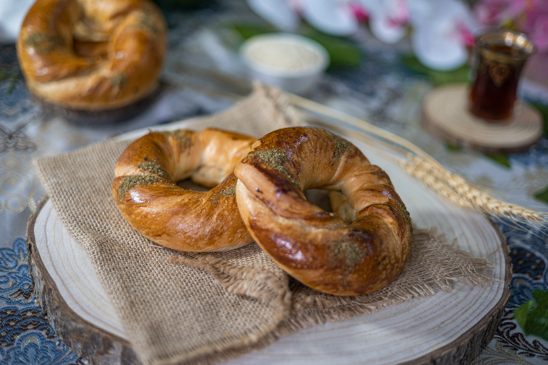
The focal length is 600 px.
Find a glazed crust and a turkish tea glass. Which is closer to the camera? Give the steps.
Glazed crust: at (314, 226), depth ≈ 35.8 cm
Turkish tea glass: at (499, 73), depth ≈ 52.9 cm
Compare the depths: 35.8 < 52.9
Answer: glazed crust
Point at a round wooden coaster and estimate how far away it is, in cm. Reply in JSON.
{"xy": [316, 343], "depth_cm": 35.6}
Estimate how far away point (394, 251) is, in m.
0.373
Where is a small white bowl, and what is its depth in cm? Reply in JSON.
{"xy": [284, 60], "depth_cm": 60.1}
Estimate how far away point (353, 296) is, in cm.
37.6
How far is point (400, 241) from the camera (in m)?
0.377
